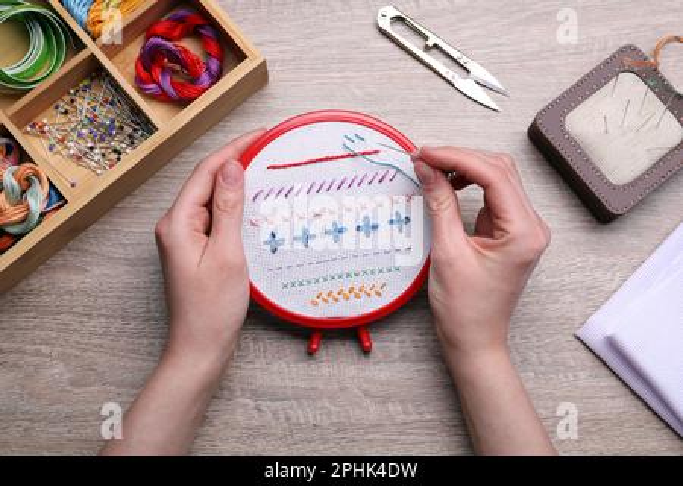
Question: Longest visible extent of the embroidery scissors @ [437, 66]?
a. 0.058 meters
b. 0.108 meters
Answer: b

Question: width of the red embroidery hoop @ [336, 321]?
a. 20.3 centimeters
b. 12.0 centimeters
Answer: b

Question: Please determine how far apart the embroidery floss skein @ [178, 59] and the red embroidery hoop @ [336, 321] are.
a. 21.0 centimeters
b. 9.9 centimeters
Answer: a

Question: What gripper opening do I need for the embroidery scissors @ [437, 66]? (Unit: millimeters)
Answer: 22 millimeters

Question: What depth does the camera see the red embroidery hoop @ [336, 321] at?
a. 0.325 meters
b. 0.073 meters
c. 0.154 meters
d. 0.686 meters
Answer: d

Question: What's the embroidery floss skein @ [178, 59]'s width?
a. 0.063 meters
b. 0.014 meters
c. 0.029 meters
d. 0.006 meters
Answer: a

